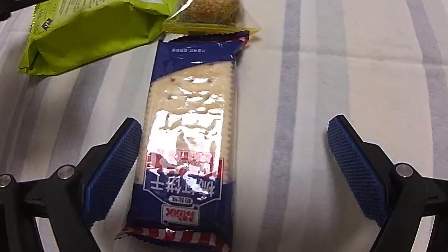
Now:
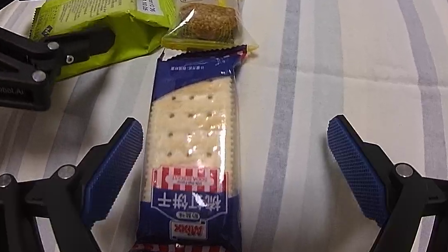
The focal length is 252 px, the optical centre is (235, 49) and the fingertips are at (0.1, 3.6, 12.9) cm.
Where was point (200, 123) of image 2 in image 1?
[198, 106]
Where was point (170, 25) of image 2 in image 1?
[170, 13]
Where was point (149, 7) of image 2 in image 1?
out of view
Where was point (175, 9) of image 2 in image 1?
out of view
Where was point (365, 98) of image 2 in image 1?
[369, 77]
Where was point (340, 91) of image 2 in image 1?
[345, 71]
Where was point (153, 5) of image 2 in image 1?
out of view
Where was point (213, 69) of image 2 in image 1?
[214, 53]
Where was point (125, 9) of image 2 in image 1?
out of view
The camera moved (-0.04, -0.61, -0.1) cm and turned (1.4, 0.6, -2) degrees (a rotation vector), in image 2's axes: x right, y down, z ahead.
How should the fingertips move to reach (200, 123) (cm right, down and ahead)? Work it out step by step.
In image 1: (198, 106)
Lens distortion: small
Corrected for the turn = (198, 106) rotated by (-1.4, -0.6, 2) degrees = (193, 111)
Disparity in y = 111 - 123 = -12 px
Pixels from centre = 111 - 49 = 62 px
Depth = (focal length * move down - pixels from centre * move ahead) / disparity = (252 * (-0.61) - 62 * (-0.1)) / (-12) = (-153.72 - (-6.2)) / (-12) = -147.52 / (-12) = 12.3 cm
Right of the camera = (x - centre x) * depth / focal length = (200 - 235) * 12.3 / 252 = -1.7 cm
Down from the camera = (y - centre y) * depth / focal length = (123 - 49) * 12.3 / 252 = 3.6 cm
Offset = (right, down, depth) - fingertips = (-1.7, 3.6, 12.3) - (0.1, 3.6, 12.9) = (-1.8, 0.0, -0.6) cm
Is that point where the fingertips would close? yes
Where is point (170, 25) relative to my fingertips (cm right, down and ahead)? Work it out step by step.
In image 1: (170, 13)
Lens distortion: small
Corrected for the turn = (170, 13) rotated by (-1.4, -0.6, 2) degrees = (169, 17)
Disparity in y = 17 - 25 = -8 px, too small to triangulate
Depth by eye ≈ 15.8 cm
Right of the camera = (x - centre x) * depth / focal length = (170 - 235) * 15.8 / 252 = -4.1 cm
Down from the camera = (y - centre y) * depth / focal length = (25 - 49) * 15.8 / 252 = -1.5 cm
Offset = (right, down, depth) - fingertips = (-4.1, -1.5, 15.8) - (0.1, 3.6, 12.9) = (-4.2, -5.1, 2.9) cm
Is that point where the fingertips would close? no
